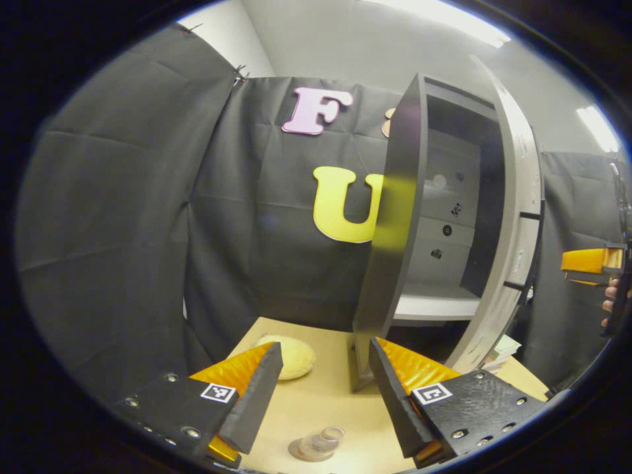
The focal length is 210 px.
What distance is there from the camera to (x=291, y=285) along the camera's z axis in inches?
32.61

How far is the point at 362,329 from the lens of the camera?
550 mm

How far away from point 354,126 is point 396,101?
31.2cm

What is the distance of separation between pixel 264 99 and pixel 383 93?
58.1 cm

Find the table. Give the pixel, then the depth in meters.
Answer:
(340, 395), 0.445 meters

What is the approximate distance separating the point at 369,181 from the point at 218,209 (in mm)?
627

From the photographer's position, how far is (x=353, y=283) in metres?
0.814

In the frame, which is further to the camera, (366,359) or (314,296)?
(314,296)

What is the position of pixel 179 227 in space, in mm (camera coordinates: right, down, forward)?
(-563, -47, 735)

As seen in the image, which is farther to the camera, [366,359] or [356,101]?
[356,101]

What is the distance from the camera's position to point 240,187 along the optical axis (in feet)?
2.617

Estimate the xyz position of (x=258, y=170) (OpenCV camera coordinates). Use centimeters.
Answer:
(-23.9, -31.2, 80.4)

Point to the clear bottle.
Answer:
[316, 444]

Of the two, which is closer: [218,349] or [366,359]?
[366,359]

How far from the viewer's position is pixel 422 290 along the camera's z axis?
57.0 cm

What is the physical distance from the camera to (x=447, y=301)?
1.591 ft

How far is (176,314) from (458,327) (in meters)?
1.130

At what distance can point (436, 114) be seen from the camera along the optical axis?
17.51 inches

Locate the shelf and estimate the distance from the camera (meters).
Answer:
[436, 305], 0.456 meters

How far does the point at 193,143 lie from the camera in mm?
698
